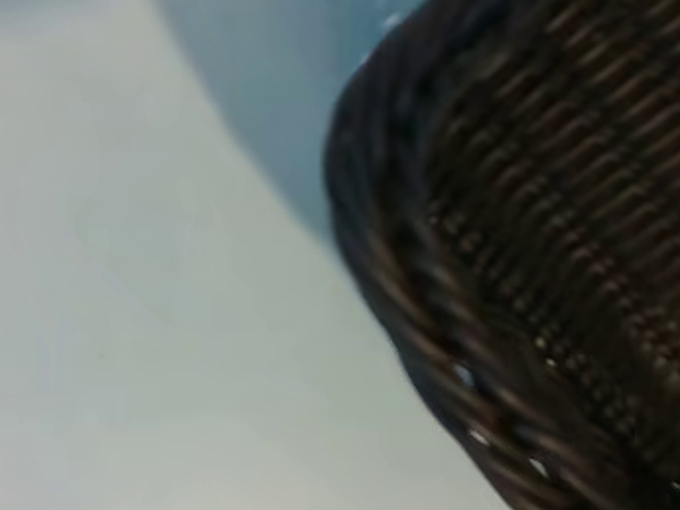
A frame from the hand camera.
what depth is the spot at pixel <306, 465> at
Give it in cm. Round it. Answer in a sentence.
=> The distance between the lens and the spot at pixel <306, 465> is 24 cm.
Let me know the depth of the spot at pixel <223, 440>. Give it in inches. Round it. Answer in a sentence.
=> In camera coordinates, the spot at pixel <223, 440> has a depth of 9 in.
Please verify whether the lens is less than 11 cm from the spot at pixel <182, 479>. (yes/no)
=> No
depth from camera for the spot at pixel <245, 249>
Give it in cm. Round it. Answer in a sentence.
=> From the viewpoint of this photo, the spot at pixel <245, 249> is 23 cm away.
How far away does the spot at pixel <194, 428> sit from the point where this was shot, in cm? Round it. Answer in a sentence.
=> The distance between the lens and the spot at pixel <194, 428> is 23 cm.
